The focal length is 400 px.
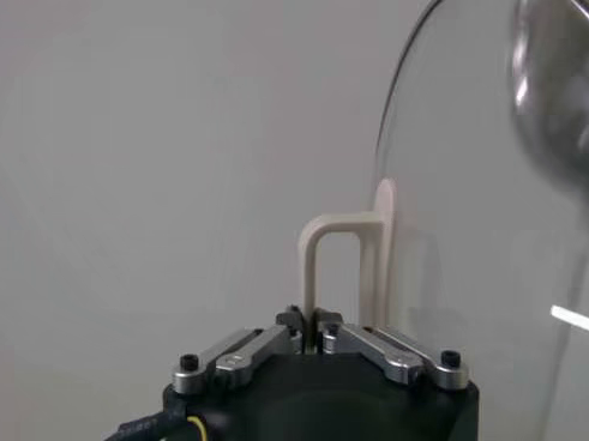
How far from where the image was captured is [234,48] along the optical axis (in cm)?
52.1

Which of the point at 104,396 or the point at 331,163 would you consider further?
the point at 104,396

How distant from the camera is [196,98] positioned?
0.54 metres

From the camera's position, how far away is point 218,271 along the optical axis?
53.9 centimetres

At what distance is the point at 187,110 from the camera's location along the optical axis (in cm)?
53.8

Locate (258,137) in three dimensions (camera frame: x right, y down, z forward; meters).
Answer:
(-0.047, -0.109, 0.520)

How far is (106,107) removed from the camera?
0.55m

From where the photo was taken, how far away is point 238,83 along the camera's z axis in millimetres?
524

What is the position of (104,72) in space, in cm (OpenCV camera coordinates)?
(-26.7, -20.8, 55.0)

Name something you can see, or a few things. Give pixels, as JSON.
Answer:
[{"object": "lid", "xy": [523, 240]}]

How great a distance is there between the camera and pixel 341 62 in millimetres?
498

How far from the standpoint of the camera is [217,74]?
52.7cm

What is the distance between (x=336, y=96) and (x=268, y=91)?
89mm

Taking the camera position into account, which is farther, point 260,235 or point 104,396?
point 104,396

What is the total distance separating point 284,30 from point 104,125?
283mm

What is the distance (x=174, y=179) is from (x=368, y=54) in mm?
301

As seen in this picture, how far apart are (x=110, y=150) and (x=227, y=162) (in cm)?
17.6

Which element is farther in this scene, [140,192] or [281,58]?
[140,192]
